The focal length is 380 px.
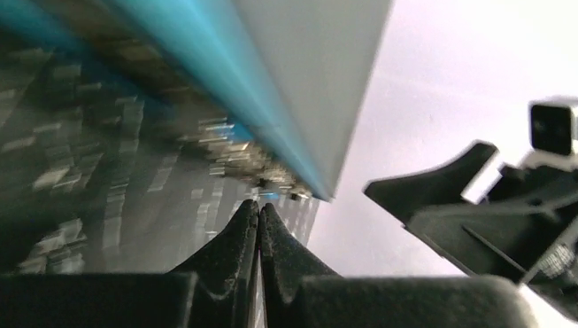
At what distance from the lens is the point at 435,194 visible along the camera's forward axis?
1.095 ft

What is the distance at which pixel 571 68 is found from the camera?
67.3 centimetres

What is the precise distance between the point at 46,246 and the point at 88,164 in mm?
20

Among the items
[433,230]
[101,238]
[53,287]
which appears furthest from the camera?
[433,230]

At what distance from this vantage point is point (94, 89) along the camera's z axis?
0.084 meters

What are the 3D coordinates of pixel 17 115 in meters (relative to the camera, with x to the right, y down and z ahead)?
(-0.050, -0.009, 0.067)

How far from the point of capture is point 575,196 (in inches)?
9.75

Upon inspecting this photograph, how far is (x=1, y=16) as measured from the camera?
0.193 ft

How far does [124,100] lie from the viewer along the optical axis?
0.311 feet

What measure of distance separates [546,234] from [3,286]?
0.972ft

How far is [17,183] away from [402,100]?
28.33 inches

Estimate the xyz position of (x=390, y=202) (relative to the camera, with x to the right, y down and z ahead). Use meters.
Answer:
(0.085, 0.032, 0.327)

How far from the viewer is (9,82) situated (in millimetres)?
63

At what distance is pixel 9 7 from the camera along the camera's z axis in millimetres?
59

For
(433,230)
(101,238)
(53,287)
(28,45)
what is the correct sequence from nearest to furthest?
(53,287), (28,45), (101,238), (433,230)

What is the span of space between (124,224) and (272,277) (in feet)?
0.185

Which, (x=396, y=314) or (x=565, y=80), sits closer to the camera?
(x=396, y=314)

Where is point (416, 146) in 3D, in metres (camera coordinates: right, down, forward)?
(0.235, -0.032, 0.726)

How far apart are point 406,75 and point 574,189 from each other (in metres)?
0.511

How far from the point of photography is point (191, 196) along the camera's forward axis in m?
0.151

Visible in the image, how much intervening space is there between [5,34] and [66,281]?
0.051 metres

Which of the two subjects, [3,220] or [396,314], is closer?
[396,314]

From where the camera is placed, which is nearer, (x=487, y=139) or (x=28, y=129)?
(x=28, y=129)
